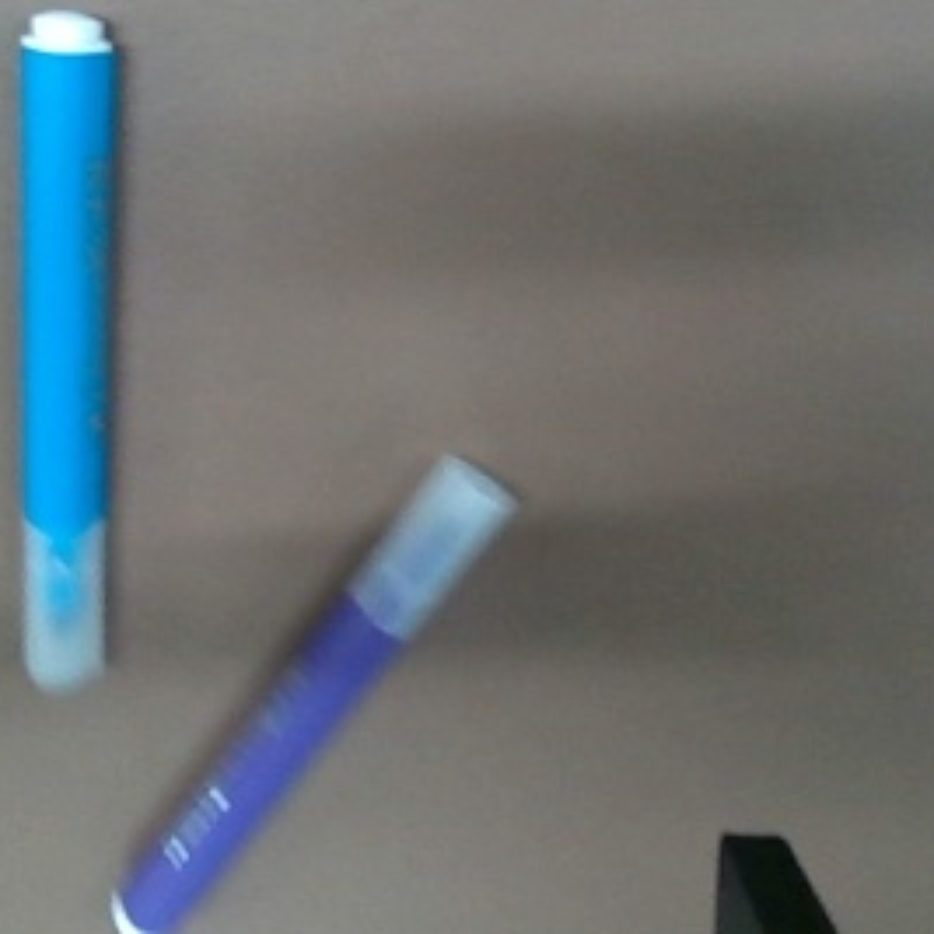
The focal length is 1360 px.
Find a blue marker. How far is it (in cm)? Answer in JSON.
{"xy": [61, 50], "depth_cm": 23.8}
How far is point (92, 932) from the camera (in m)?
0.307
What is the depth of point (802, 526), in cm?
28.1
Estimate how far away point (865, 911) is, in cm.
31.2
